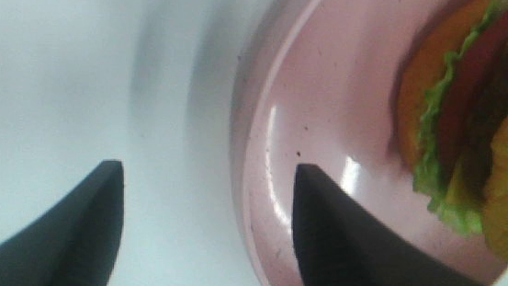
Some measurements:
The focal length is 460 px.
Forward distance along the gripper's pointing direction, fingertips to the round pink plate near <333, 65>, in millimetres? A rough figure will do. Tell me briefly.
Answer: 82 mm.
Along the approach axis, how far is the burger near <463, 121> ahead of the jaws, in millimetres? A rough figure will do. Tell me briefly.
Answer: Roughly 53 mm ahead of the tips.
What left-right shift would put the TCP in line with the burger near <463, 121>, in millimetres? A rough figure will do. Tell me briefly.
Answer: Close to 95 mm right.
